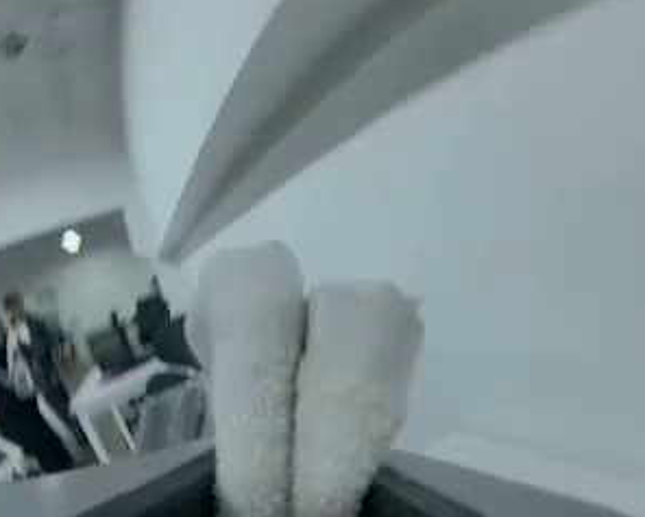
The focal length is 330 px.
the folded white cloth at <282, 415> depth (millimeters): 79
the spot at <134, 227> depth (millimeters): 3037
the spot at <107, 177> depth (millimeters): 2876
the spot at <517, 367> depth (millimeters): 421
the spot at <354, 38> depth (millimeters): 471
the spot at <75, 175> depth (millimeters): 2662
